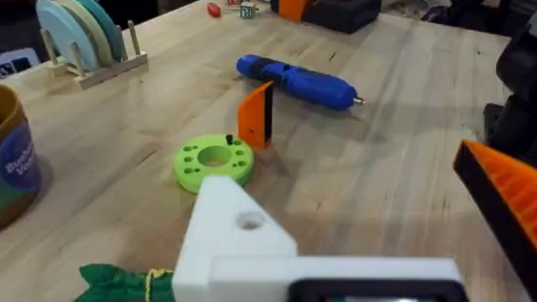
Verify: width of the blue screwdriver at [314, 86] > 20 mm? yes
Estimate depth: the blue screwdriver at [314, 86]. 51.8 cm
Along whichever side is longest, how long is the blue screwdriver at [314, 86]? 21.5 cm
